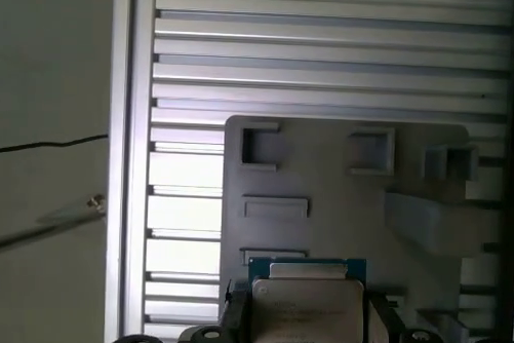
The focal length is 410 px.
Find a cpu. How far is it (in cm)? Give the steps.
Location: (307, 325)
Edge pixels: (251, 323), (363, 326)
Size in the image = sqrt((363 - 251)^2 + (326 - 323)^2) = 112 px
Actual size: about 4.3 cm
Depth = focal length * actual size / size in the image = 410 * 4.3 / 112 = 15.7 cm
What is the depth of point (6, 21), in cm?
119.2
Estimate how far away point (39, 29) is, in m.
1.195
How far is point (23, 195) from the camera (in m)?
1.204
